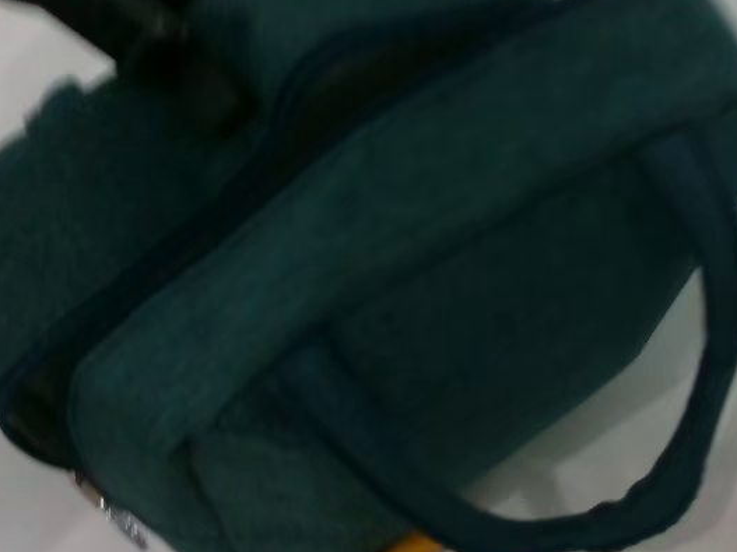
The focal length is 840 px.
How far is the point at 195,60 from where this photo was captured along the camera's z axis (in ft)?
0.864

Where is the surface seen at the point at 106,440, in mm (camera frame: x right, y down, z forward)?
(-69, 44, 228)

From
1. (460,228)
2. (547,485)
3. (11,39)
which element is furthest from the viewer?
(11,39)

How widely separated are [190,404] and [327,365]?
36 millimetres

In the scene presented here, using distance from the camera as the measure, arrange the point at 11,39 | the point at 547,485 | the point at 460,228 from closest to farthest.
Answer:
the point at 460,228 → the point at 547,485 → the point at 11,39

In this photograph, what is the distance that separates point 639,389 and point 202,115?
21.6cm

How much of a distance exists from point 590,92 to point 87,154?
0.146 meters

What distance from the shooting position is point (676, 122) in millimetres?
222

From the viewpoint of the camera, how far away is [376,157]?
0.219 m

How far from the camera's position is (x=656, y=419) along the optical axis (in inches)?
13.79

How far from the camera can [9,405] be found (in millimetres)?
237

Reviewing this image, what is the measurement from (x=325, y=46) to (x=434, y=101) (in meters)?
0.041

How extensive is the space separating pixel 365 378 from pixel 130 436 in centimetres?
6.3

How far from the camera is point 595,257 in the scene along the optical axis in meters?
0.248

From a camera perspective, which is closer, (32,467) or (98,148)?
(98,148)

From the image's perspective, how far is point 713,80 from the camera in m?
0.226

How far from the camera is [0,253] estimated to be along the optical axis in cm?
24.7

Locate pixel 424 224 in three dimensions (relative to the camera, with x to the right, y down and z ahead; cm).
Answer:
(1.4, -1.3, 21.5)

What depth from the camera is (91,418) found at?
0.742ft

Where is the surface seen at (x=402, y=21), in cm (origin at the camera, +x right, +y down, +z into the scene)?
(1.0, -7.3, 24.2)

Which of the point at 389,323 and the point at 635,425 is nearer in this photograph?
the point at 389,323

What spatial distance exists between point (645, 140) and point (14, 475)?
32.0cm

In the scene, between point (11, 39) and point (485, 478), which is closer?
point (485, 478)
